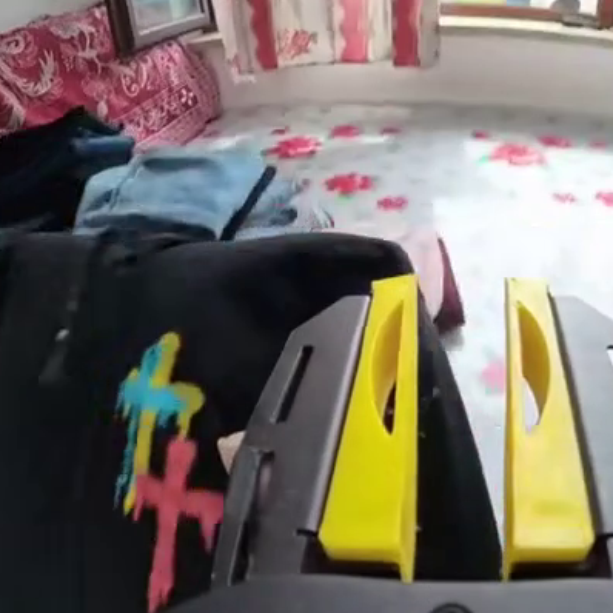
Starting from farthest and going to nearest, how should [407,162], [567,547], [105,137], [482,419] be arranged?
[407,162]
[105,137]
[482,419]
[567,547]

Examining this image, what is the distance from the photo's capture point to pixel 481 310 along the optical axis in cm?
72.6

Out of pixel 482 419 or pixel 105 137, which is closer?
pixel 482 419

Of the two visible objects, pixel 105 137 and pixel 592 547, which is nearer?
pixel 592 547

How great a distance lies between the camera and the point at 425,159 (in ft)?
4.08

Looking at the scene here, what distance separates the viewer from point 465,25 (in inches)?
51.09

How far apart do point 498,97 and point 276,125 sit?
0.90 metres

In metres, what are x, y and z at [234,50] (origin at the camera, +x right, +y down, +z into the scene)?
(-0.327, -0.965, 1.518)

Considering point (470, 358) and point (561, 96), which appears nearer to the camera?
point (470, 358)

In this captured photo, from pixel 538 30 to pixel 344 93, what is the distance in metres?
0.83

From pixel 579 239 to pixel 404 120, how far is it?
0.92 metres

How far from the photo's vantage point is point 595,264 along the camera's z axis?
29.96 inches

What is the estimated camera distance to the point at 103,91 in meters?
1.42

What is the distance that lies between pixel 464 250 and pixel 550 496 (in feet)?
2.89

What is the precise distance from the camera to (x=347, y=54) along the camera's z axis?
1435 millimetres

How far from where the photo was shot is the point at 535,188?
102.6 cm

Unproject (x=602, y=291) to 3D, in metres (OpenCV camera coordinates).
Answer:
(0.566, -0.026, 0.696)

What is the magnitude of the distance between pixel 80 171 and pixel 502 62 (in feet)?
4.76

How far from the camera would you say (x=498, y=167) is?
1147 mm

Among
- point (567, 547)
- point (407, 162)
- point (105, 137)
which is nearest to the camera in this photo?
point (567, 547)

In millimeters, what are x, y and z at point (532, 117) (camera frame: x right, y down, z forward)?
(849, -753, 1427)

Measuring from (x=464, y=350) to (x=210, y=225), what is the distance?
43.8cm

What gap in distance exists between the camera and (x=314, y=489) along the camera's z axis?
70 millimetres
